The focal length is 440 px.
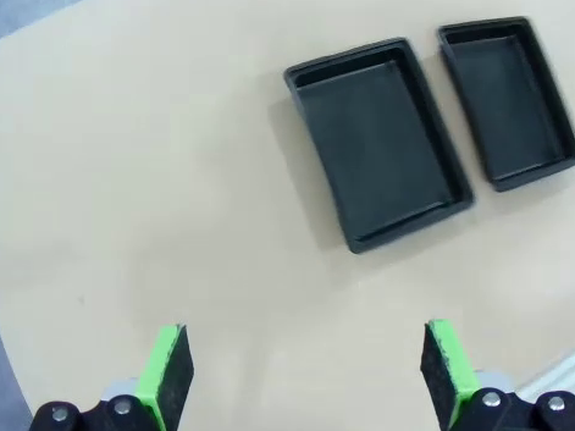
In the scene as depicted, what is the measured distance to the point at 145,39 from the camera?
426 mm

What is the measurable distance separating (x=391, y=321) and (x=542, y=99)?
318 millimetres

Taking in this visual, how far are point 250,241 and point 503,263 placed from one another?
27.2 centimetres

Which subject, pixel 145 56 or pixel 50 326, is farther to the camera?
pixel 145 56

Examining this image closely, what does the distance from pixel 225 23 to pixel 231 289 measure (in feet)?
0.903

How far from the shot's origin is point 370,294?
1.388 ft

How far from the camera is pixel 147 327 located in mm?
402

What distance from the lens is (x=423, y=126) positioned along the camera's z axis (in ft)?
1.438

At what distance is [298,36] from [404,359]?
1.163 feet

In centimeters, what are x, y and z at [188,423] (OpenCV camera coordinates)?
(-10.0, 20.7, 39.8)

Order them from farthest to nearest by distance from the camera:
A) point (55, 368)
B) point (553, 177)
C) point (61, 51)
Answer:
point (553, 177) > point (61, 51) > point (55, 368)

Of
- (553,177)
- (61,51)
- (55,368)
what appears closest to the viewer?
(55,368)

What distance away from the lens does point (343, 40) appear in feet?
1.452

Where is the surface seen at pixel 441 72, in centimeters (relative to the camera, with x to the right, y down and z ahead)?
(17.0, -15.8, 44.9)

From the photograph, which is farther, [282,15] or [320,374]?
[282,15]

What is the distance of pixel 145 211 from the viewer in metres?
0.412

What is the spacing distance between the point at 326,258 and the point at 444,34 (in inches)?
10.58

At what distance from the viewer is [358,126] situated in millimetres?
434

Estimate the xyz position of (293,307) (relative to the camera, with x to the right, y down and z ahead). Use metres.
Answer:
(0.005, 0.088, 0.416)

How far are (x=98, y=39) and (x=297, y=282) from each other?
334 mm

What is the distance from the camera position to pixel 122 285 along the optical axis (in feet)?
1.324

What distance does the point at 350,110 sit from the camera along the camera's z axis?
1.428 feet
